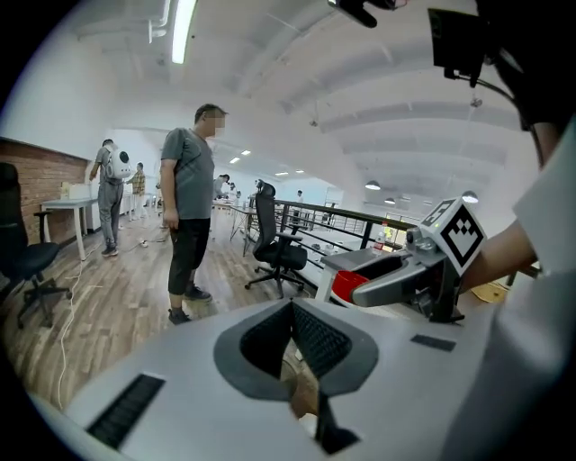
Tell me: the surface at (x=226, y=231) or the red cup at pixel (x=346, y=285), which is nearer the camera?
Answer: The red cup at pixel (x=346, y=285)
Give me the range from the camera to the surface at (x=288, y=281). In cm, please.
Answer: About 170.0 cm
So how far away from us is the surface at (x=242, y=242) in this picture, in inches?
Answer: About 110.4 in
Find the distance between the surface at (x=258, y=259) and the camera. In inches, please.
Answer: About 53.2 in
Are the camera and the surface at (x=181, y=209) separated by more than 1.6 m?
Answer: No
